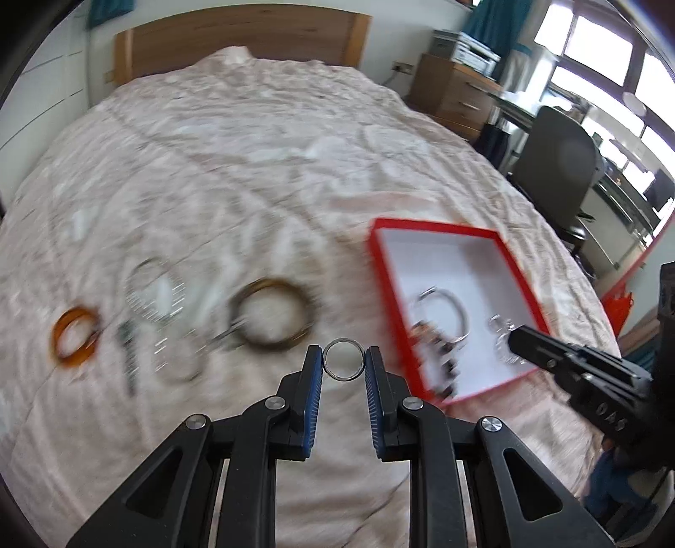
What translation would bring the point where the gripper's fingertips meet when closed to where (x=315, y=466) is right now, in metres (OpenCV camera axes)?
(-0.020, 0.099, 0.029)

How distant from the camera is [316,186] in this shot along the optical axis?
1.156 feet

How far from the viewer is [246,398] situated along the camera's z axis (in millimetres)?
179

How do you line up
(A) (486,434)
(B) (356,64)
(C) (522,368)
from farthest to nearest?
1. (B) (356,64)
2. (C) (522,368)
3. (A) (486,434)

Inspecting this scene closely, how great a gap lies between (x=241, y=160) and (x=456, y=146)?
580 mm

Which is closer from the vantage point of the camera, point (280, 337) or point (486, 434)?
point (486, 434)

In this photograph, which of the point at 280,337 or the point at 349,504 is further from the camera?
the point at 280,337

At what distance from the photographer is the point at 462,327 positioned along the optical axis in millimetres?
267

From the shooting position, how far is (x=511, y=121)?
105.3 centimetres

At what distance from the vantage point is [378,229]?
293 mm

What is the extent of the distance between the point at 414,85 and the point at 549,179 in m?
1.26

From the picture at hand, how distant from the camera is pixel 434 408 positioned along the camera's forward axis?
0.07 m

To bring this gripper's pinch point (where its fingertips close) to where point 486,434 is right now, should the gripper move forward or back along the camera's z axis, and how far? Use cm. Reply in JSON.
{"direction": "back", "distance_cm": 7.1}

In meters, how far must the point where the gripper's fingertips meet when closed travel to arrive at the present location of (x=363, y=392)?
0.09

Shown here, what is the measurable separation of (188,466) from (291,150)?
1.575ft

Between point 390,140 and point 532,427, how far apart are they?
0.64 metres

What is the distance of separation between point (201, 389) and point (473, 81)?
1957 millimetres

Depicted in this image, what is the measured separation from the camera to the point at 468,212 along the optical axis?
40.7 centimetres

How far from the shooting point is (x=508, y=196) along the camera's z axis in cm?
50.8

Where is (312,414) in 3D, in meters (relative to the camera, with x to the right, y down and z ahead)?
(-0.010, 0.043, 0.081)

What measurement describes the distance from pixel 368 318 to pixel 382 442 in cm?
17.8

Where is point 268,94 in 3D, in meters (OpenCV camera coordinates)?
(-0.245, -0.639, 0.664)

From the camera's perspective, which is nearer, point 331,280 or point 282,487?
point 282,487

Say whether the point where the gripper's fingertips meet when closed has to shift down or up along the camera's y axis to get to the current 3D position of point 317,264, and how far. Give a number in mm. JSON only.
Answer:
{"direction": "up", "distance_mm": 58}

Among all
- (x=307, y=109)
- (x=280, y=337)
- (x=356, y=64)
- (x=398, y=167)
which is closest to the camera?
(x=280, y=337)

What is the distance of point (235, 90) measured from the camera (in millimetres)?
663

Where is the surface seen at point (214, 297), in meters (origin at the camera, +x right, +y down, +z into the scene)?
(-0.119, 0.010, 0.222)
